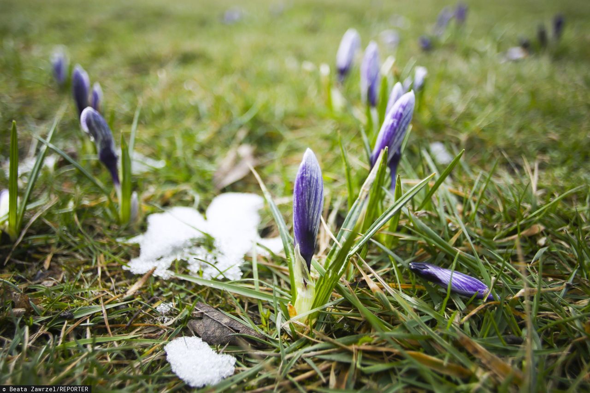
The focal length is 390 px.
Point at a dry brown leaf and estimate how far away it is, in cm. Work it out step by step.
Position in the image: (219, 327)
Edge pixels: (189, 320), (263, 339)
Apparent span = sqrt((263 - 189)^2 + (339 - 320)^2) = 76 px
Physical span: about 3.1 cm
Depth = focal length * physical span / apparent span = 390 * 3.1 / 76 = 15.9 cm
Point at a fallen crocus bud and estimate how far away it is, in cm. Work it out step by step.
Position in the image: (454, 279)
Edge pixels: (409, 264), (493, 296)
Apparent span = sqrt((493 - 409)^2 + (296 - 264)^2) = 90 px
Physical span: about 3.5 cm
Depth = focal length * physical span / apparent span = 390 * 3.5 / 90 = 15.2 cm
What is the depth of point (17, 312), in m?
0.156
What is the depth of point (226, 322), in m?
0.160
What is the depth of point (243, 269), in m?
0.191
